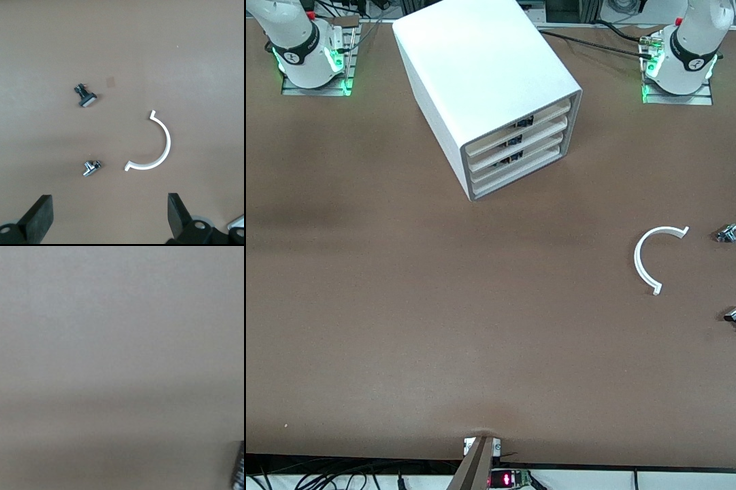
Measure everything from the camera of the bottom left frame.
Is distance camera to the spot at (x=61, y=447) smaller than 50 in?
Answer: yes
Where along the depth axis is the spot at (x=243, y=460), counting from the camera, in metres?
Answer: 0.564 m
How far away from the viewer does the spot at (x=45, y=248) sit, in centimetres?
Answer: 53.0 cm
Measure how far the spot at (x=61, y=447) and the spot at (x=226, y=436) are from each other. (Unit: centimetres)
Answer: 20.6 cm
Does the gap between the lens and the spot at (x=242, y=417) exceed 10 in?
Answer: yes
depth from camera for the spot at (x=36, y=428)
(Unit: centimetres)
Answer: 55.3 cm
